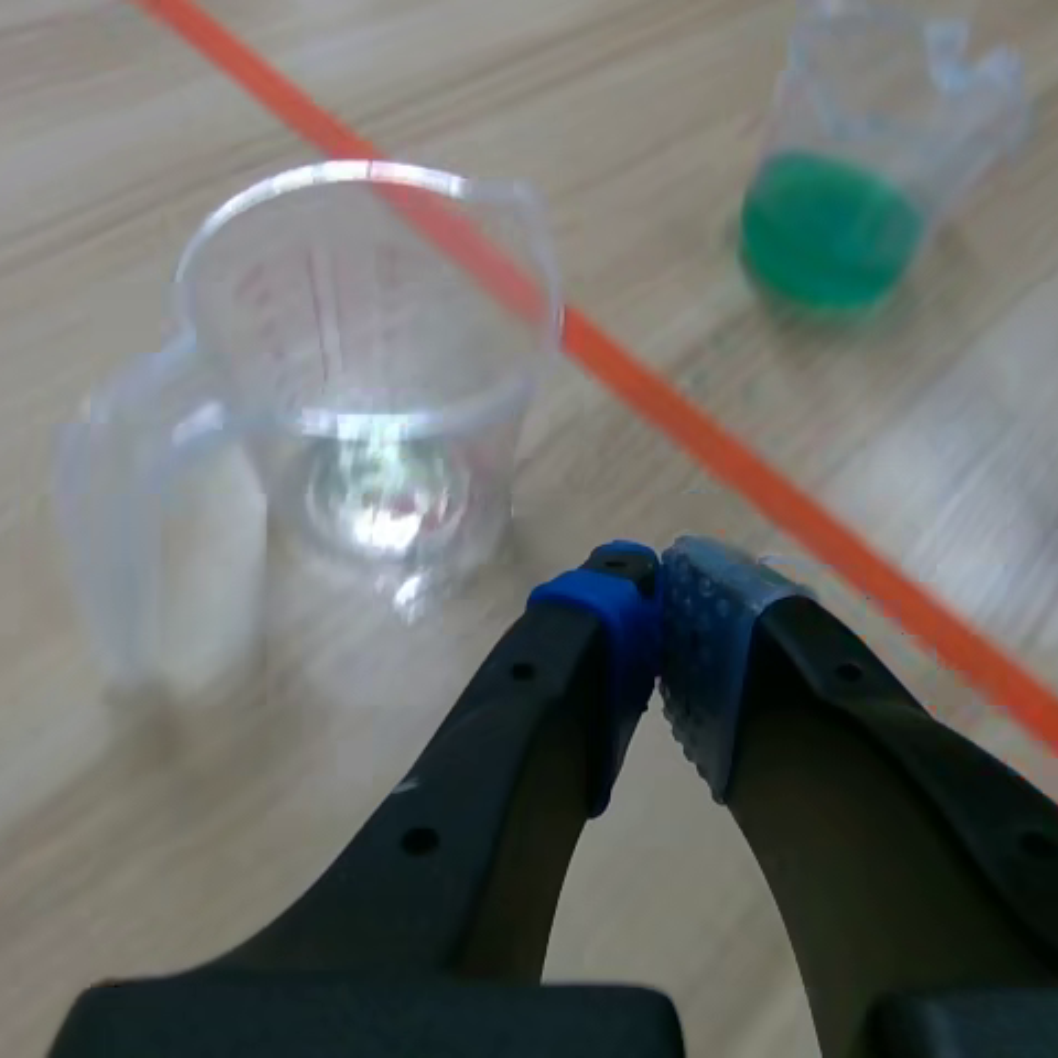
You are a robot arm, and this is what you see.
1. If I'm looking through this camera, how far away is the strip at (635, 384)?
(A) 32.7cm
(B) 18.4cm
(A)
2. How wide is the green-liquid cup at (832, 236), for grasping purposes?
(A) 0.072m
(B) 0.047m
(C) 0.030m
(A)
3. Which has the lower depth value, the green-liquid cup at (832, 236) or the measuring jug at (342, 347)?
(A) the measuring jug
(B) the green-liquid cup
(A)
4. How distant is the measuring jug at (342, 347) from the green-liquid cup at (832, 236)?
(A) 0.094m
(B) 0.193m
(B)
